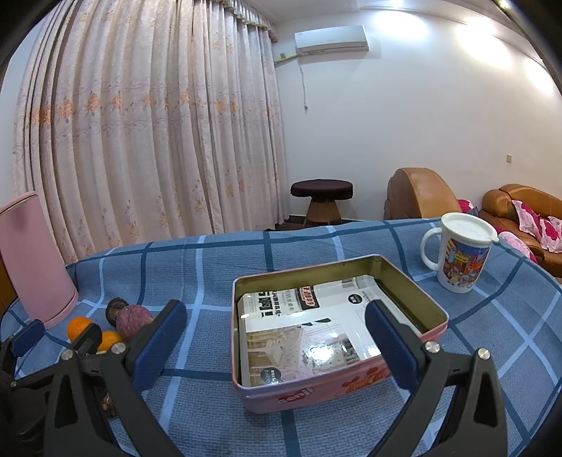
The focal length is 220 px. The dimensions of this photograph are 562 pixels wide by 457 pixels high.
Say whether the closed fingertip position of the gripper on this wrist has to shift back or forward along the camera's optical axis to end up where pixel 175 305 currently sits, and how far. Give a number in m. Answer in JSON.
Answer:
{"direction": "back", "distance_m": 0.035}

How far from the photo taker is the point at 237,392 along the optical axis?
4.89 inches

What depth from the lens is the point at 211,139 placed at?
1.364 m

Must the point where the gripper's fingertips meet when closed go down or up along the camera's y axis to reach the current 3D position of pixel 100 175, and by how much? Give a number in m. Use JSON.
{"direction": "up", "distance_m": 0.339}

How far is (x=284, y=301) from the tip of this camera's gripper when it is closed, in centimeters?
14.3

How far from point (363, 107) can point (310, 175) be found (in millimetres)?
1058

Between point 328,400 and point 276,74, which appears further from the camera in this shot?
point 276,74

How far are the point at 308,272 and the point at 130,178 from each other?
44.51 inches

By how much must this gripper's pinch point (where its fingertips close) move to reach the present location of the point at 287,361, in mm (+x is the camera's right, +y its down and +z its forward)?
(12, 81, 58)

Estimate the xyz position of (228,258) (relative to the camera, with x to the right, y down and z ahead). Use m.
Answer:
(-0.067, 0.026, 0.311)

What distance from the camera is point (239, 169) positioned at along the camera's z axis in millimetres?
1770

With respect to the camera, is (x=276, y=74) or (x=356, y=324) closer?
(x=356, y=324)

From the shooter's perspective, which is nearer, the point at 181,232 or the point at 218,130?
the point at 181,232

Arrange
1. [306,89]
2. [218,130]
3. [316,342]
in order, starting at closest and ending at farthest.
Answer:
[316,342]
[218,130]
[306,89]

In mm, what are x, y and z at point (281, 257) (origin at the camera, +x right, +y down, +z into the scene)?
(11, 24, 311)

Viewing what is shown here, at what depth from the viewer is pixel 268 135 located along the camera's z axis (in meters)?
2.046

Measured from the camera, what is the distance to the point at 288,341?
21.1 centimetres

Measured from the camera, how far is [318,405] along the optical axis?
0.139 metres

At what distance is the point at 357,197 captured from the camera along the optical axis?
2.349 m

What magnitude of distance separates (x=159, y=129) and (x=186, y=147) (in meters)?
0.211

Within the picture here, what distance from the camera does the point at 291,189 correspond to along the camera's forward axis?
2027mm

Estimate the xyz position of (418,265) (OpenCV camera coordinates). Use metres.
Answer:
(0.235, 0.040, 0.293)

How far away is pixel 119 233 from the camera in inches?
35.36

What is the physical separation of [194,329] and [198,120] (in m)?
1.418

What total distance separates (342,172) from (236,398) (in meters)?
2.486

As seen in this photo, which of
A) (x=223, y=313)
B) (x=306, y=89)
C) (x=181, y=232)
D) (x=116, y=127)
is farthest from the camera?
(x=306, y=89)

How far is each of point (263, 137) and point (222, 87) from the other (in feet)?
2.428
